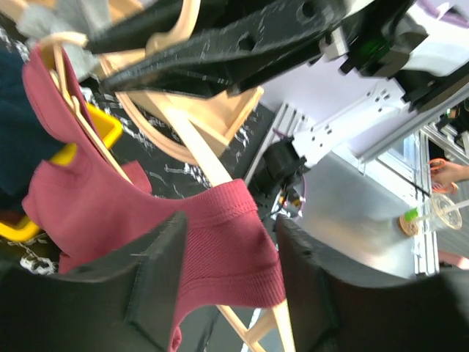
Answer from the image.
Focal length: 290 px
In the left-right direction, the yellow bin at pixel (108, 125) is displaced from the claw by 23 centimeters to the left.
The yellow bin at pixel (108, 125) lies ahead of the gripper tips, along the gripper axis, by 32 centimeters.
